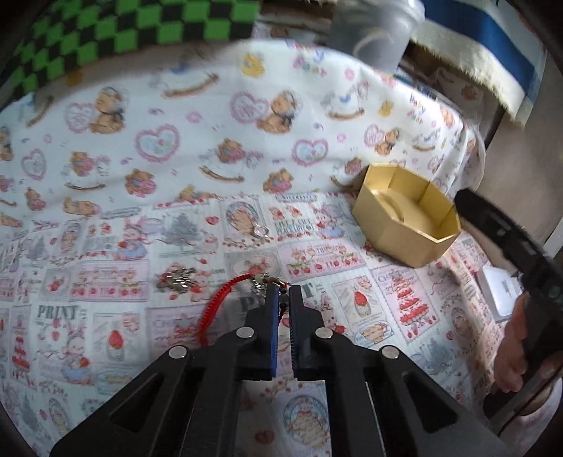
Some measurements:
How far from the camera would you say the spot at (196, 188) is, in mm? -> 181 mm
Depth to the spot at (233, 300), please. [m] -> 0.14 m
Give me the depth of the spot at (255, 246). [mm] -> 168 mm
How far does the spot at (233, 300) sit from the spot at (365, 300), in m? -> 0.10 m
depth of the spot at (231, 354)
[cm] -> 6 cm
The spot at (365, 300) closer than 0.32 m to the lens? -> yep
